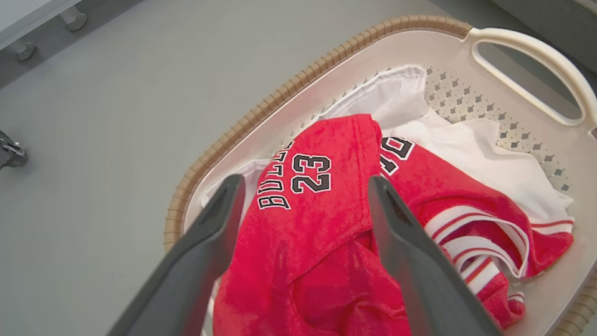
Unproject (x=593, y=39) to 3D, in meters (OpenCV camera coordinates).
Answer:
(0.318, -0.138, 0.311)

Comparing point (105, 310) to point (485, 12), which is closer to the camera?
point (105, 310)

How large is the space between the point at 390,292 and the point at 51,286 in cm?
38.1

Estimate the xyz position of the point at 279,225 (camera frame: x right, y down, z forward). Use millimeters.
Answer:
(-14, 42, 223)

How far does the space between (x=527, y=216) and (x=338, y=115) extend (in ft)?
0.573

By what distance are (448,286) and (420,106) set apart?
0.272 m

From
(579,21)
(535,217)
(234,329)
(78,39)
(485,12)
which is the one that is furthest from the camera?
(78,39)

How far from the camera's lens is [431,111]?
1.028ft

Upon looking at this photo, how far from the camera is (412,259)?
73 millimetres

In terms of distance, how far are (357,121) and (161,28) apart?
380 mm

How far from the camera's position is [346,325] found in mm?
200

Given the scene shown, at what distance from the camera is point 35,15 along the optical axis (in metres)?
0.404

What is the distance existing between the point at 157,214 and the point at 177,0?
358 mm

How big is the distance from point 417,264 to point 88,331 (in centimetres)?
38.9

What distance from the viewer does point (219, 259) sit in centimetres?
8.0

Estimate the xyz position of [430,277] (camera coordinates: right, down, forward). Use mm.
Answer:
(30, 25, 68)

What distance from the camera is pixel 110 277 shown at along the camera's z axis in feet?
1.112

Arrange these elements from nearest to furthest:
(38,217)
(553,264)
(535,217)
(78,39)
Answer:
(553,264) → (535,217) → (38,217) → (78,39)

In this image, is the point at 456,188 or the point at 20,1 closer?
the point at 456,188

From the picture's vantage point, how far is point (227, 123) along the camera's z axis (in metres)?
0.399

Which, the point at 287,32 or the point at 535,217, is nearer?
the point at 535,217

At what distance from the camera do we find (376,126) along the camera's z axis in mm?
268

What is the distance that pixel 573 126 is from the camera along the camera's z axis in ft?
0.715
